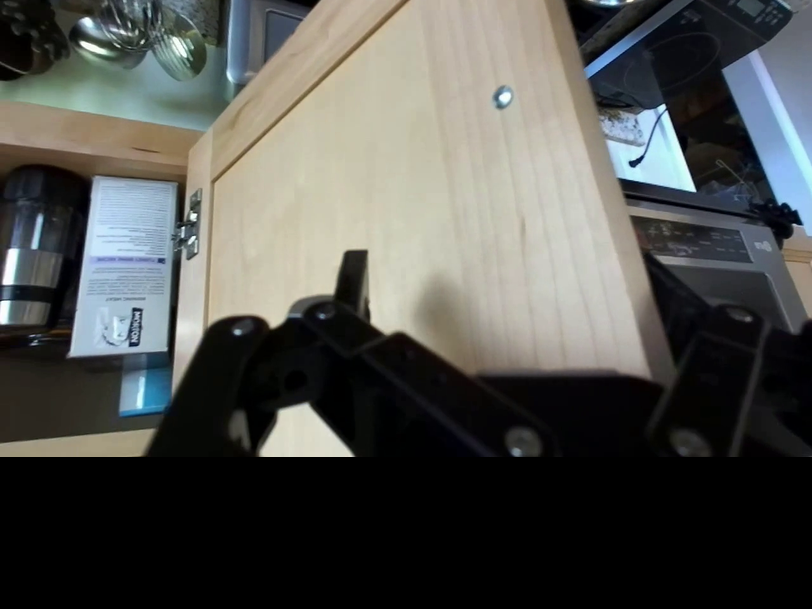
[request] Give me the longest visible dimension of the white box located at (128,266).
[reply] Approx. 167 mm
